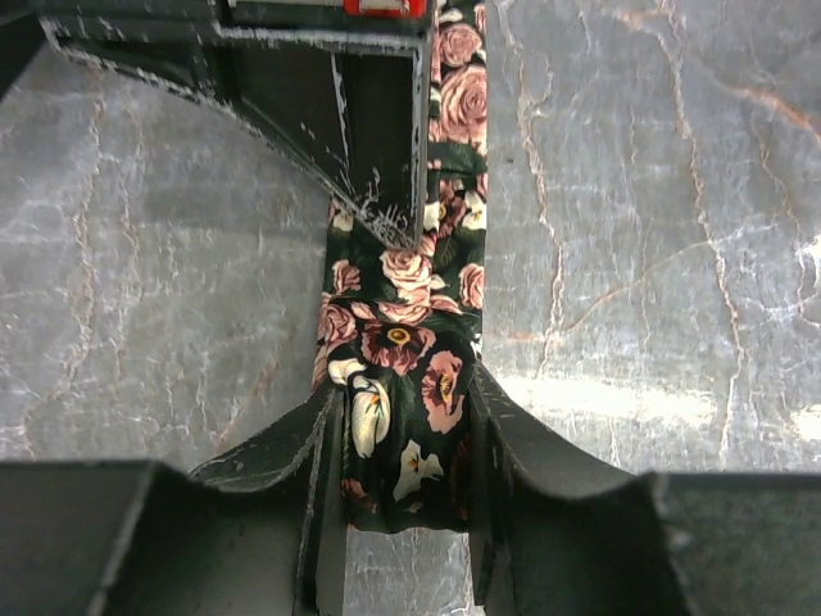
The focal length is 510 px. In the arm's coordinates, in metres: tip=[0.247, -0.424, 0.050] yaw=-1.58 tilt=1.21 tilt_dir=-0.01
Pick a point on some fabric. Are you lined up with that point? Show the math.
Fabric: pixel (400, 315)
Spot straight below the gripper: (412, 372)
Gap right in the picture ≈ -0.002 m
Gap up in the picture ≈ 0.015 m
Picture right, in the arm's axes = (cos(yaw), sin(yaw)) = (cos(-1.58), sin(-1.58)) = (-0.009, -1.000)
Picture up, in the arm's axes = (-sin(yaw), cos(yaw)) = (1.000, -0.009)
Move = gap right × picture right + gap up × picture up = -0.002 × (-0.009, -1.000) + 0.015 × (1.000, -0.009) = (0.015, 0.002) m
Target = tip + move = (0.247, -0.424) + (0.015, 0.002) = (0.262, -0.422) m
Distance to move = √(0.015² + 0.002²) = 0.015 m
Lined up (within 0.02 m)? 0.015 < 0.02, so yes
